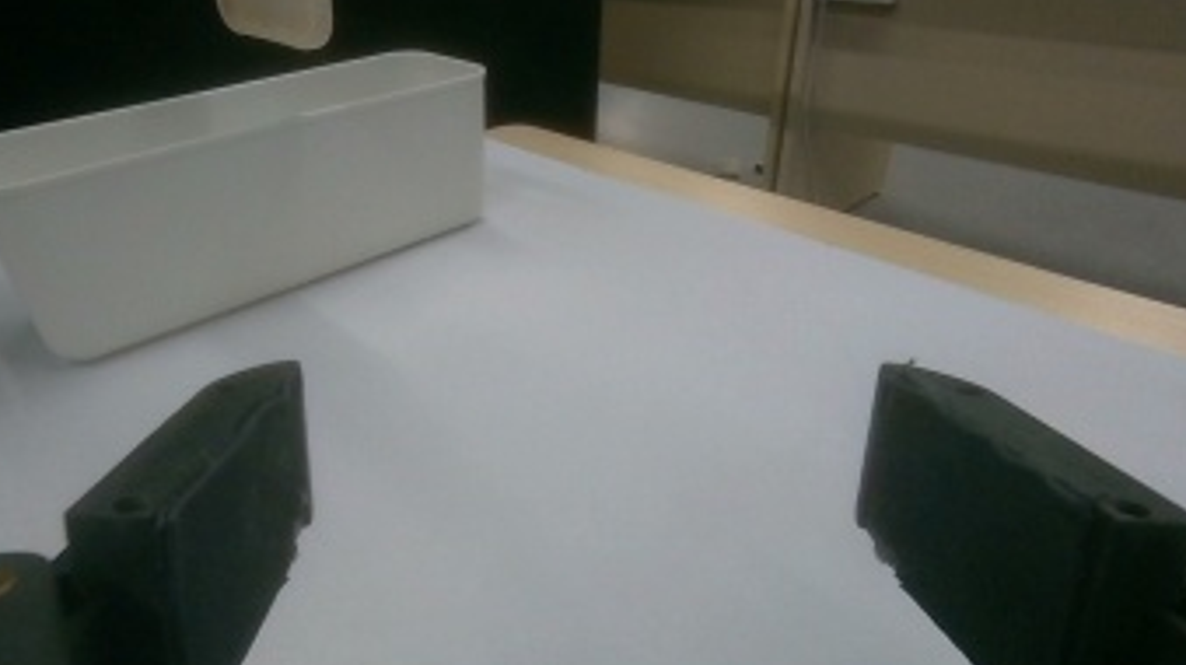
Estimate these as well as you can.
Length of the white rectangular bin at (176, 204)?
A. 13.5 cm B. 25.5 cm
B
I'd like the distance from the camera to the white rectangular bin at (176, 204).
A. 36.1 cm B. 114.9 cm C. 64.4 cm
A
